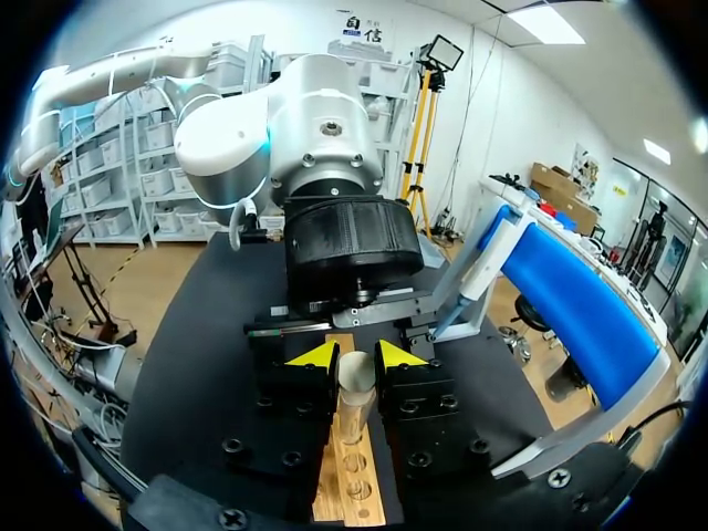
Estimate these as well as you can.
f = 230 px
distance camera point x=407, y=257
It's roughly 0.101 meters from the lens.
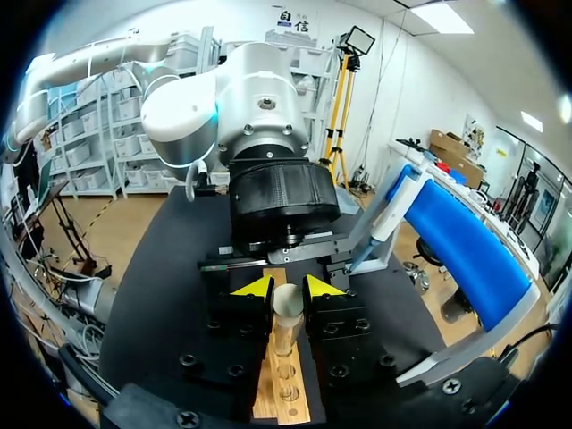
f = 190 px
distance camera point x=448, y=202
It's roughly 0.174 meters from the lens.
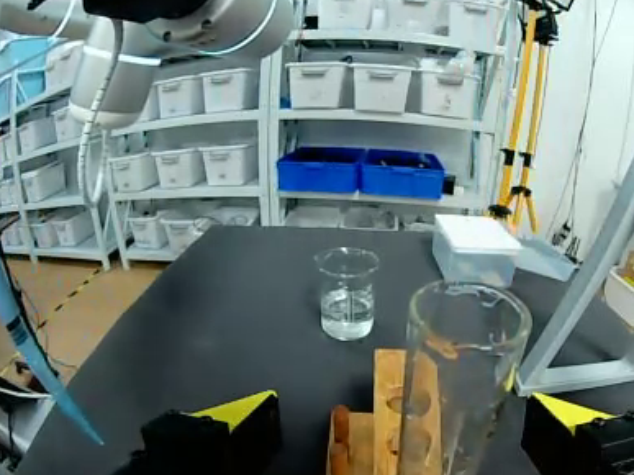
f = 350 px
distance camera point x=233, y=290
It's roughly 0.464 meters from the lens.
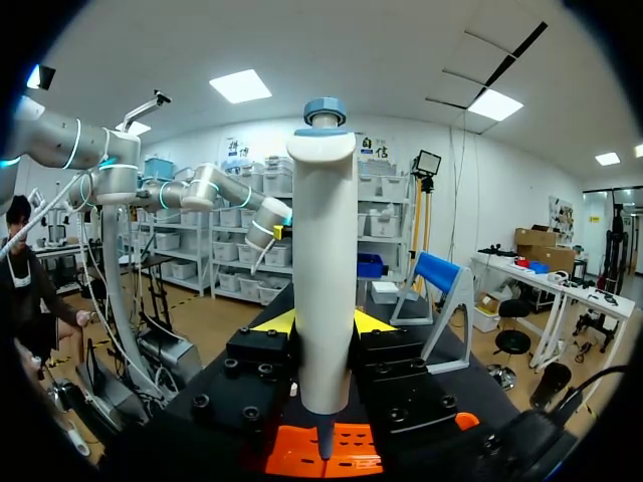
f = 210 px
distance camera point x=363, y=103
It's roughly 2.344 meters from the lens.
